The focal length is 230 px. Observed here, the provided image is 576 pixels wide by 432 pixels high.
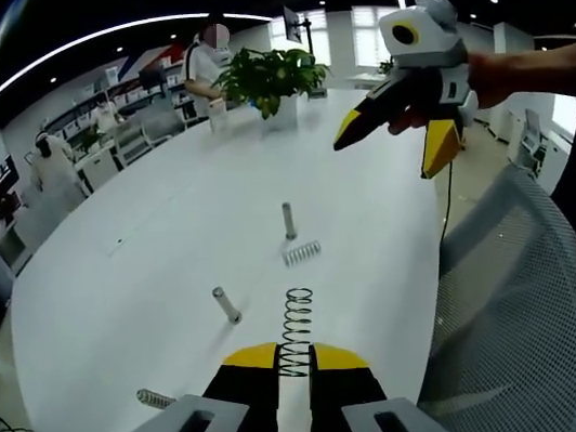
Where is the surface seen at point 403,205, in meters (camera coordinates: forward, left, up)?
(0.371, -0.204, 0.023)

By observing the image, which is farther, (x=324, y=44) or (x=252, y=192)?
(x=324, y=44)

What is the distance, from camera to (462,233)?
0.254 meters

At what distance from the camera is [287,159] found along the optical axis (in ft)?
1.882

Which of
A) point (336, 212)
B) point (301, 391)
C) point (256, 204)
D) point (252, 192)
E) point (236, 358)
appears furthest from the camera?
point (252, 192)

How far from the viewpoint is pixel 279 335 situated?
0.735 ft

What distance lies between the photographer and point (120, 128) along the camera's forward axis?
6.949 feet

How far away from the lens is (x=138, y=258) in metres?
0.358

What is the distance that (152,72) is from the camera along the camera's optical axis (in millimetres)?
2835

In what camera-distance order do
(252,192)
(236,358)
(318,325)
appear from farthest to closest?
(252,192), (318,325), (236,358)

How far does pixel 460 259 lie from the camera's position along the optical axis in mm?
255

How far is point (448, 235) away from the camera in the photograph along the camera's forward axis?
283mm

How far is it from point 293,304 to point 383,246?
0.152 metres

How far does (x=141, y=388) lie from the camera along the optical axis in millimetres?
173

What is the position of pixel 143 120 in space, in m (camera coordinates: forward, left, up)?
(1.838, 1.453, 0.995)

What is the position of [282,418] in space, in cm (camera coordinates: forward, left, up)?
(15.0, 0.8, -18.5)

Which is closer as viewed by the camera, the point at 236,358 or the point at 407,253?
the point at 236,358

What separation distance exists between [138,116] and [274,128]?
1.930 metres

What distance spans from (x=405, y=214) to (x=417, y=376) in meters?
0.260

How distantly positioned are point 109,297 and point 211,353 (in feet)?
0.782

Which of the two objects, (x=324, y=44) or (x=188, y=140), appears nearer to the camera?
(x=188, y=140)

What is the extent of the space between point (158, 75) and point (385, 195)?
4.273 m

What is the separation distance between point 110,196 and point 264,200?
2.072ft
